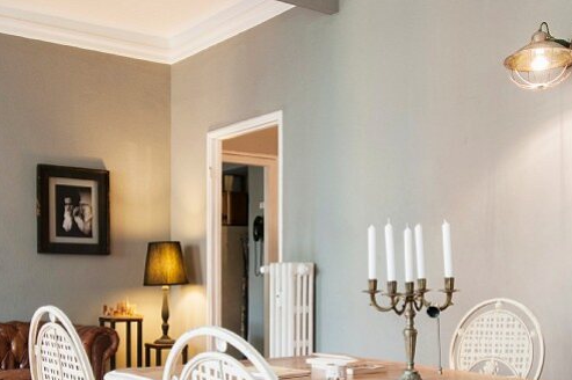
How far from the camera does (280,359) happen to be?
288 cm

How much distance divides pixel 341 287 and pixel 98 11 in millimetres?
2886

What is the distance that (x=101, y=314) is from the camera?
19.8 ft

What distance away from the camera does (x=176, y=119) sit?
6.53 metres

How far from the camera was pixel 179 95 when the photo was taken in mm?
6511

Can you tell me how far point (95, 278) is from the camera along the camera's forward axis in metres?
6.05

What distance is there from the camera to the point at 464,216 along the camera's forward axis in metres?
3.98

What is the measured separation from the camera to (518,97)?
3753 mm

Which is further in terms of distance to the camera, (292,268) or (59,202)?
(59,202)

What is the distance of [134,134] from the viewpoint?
6368mm

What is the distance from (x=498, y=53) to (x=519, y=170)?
60 centimetres

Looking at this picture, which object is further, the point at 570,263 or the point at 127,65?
the point at 127,65

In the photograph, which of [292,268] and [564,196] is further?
[292,268]

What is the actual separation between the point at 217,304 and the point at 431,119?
8.81ft

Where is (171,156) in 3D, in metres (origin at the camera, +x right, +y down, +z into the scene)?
(-0.98, -0.27, 6.56)

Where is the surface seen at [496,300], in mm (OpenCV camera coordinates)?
(801, 427, 2930)

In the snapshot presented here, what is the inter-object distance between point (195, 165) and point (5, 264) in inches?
65.7

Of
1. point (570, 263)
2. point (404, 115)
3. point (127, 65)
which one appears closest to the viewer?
point (570, 263)

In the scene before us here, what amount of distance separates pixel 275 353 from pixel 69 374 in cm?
312

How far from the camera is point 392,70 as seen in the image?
449cm

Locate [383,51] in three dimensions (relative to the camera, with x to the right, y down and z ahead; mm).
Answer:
(560, -792, 4567)

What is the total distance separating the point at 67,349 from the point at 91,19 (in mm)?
4533

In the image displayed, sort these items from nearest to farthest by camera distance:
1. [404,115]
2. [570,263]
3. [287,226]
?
[570,263]
[404,115]
[287,226]
